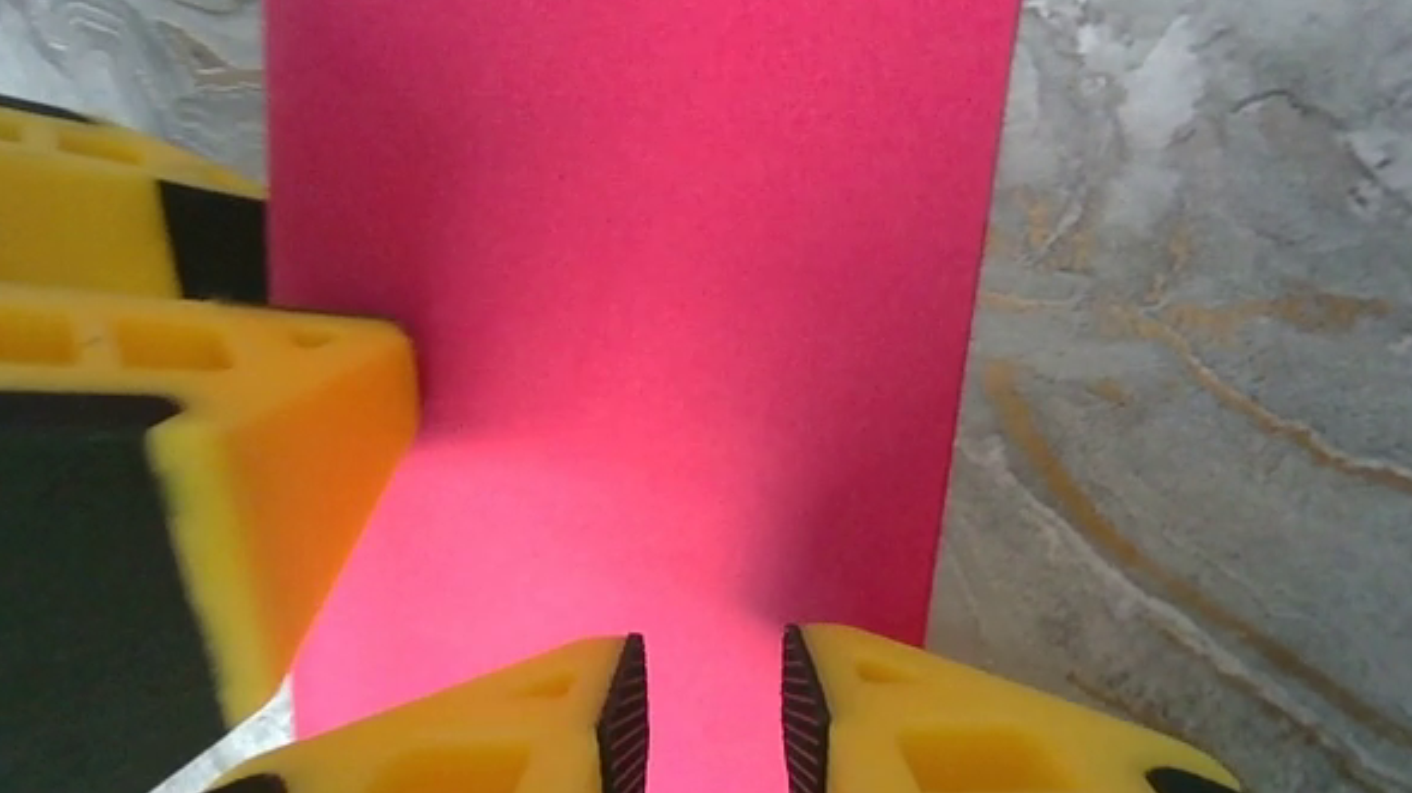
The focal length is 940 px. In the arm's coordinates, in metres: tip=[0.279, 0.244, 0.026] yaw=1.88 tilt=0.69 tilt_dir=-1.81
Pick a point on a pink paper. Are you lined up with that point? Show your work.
Pink paper: pixel (641, 25)
Where the gripper would land, going straight down: (766, 638)
Offset right in the picture ≈ -0.011 m
Offset up in the picture ≈ 0.064 m
Picture right, in the arm's axes = (cos(yaw), sin(yaw)) = (cos(1.88), sin(1.88)) = (-0.304, 0.953)
Picture up, in the arm's axes = (-sin(yaw), cos(yaw)) = (-0.953, -0.304)
Move = offset right × picture right + offset up × picture up = -0.011 × (-0.304, 0.953) + 0.064 × (-0.953, -0.304) = (-0.058, -0.030) m
New position = tip + move = (0.279, 0.244) + (-0.058, -0.030) = (0.221, 0.214) m
Distance to move = √((-0.058)² + (-0.030)²) = 0.065 m
Lined up (within 0.02 m)? 0.065 ≥ 0.02, so no
